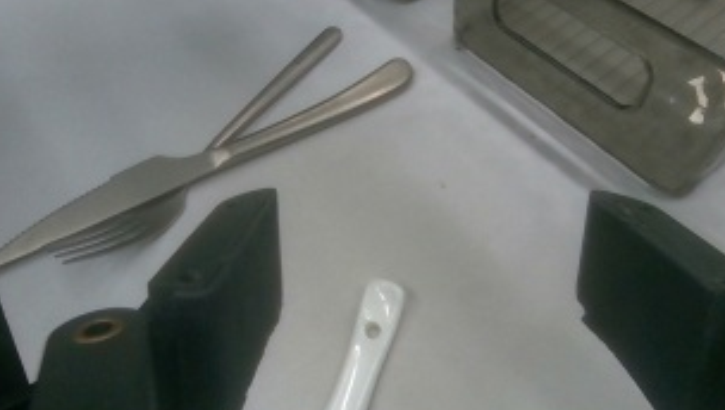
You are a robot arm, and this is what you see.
Q1. Does the knife located at (187,172) fall at a range of less than 12 centimetres from the camera?
A1. nope

Q2. Determine whether point (175,373) or point (36,303) is closer to the camera. Use a full sentence.
A2. Between point (175,373) and point (36,303), the one more in the foreground is point (175,373).

Q3. At what distance from the camera does point (664,113) appear? Use centimetres. Use a full sentence.
A3. The distance from the camera to point (664,113) is 19.7 centimetres.

Q4. What distance separates point (597,3) from the camera? Use centimetres. Use a full sentence.
A4. Point (597,3) is at a depth of 19.1 centimetres.

Q5. What is the distance between the camera and point (382,346)? Use centimetres. Use a full sentence.
A5. The range from the camera to point (382,346) is 20.4 centimetres.

